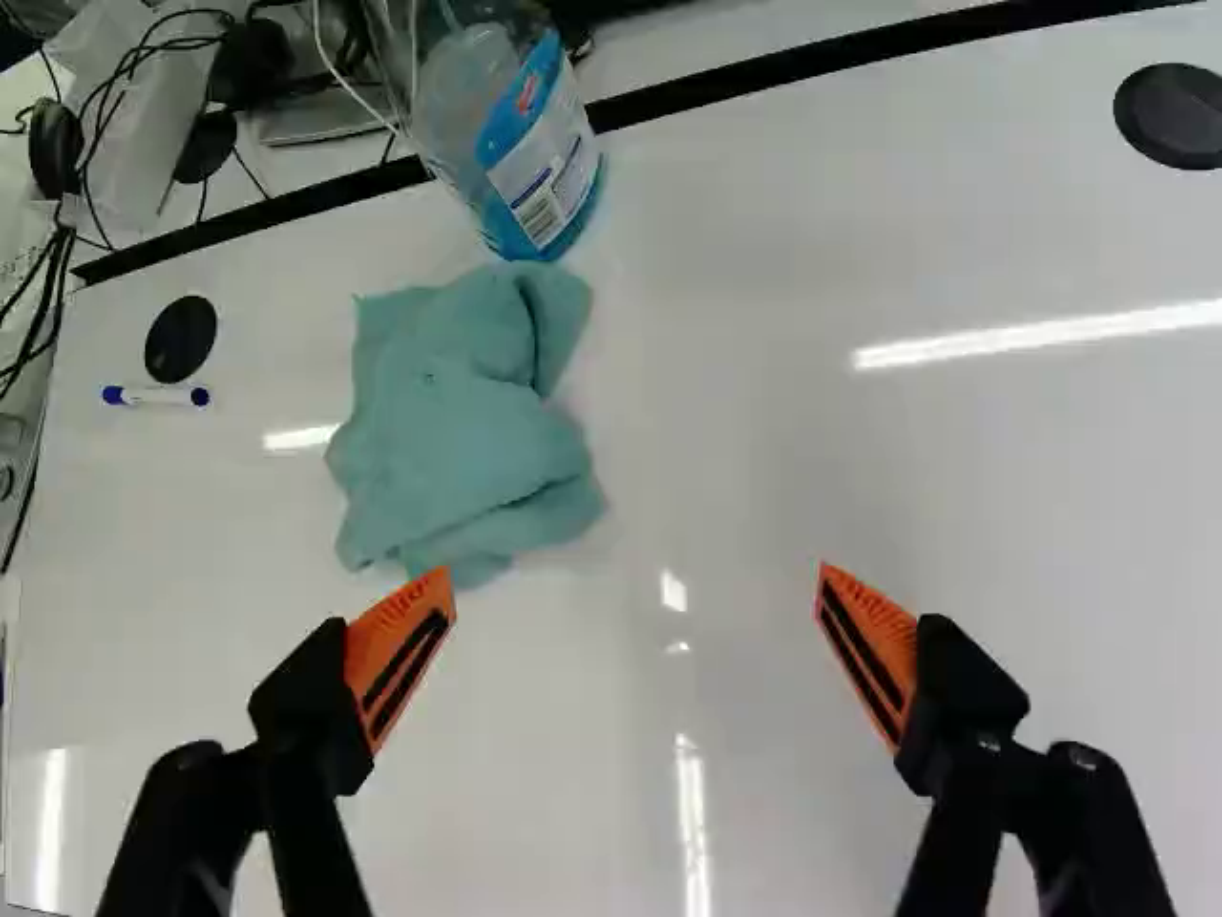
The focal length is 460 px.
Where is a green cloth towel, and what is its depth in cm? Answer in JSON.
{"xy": [464, 472], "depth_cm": 28.8}
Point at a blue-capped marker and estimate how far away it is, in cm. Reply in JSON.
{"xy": [125, 396], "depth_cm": 41.3}
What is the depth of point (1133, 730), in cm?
23.8
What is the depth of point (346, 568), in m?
0.33
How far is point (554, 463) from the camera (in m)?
0.29
